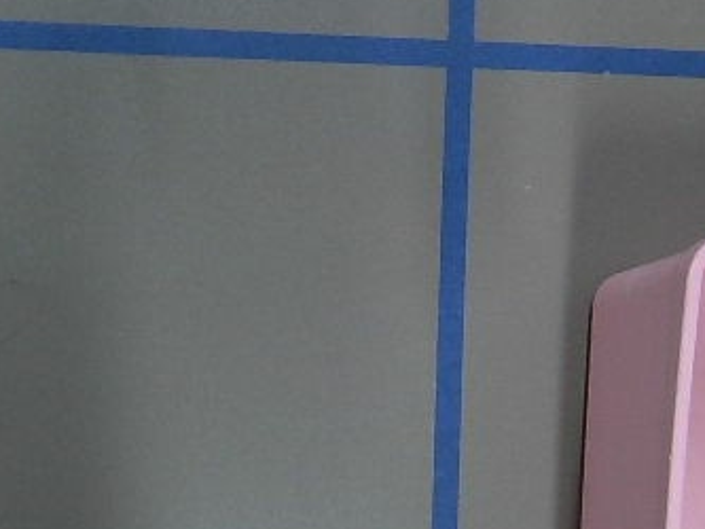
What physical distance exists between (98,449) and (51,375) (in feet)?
0.11

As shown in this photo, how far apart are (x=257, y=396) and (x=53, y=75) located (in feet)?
0.46

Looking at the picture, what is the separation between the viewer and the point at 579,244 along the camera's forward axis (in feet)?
1.24

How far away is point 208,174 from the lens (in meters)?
0.37

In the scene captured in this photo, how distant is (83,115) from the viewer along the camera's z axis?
362mm

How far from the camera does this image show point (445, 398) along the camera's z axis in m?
0.37

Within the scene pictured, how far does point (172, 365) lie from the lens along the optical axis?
36.1 cm

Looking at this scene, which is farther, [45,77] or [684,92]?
[684,92]

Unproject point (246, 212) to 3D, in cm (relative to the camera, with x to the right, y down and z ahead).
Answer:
(-3.9, -1.9, 36.7)

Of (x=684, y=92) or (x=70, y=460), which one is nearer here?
(x=70, y=460)

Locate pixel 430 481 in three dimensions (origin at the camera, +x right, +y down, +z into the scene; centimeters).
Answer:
(3.0, 8.3, 37.0)

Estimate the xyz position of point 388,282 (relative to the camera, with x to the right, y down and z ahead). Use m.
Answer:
(0.014, 0.007, 0.371)

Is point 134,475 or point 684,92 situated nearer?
point 134,475

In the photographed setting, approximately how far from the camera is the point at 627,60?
38.4cm

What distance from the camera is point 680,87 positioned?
0.39 m

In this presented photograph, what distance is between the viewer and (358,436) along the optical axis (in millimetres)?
368

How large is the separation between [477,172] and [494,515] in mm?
131

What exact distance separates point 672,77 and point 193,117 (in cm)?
18.2

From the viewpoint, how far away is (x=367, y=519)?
0.37 meters

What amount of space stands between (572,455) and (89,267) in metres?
0.20

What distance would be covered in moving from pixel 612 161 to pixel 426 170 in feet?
0.24
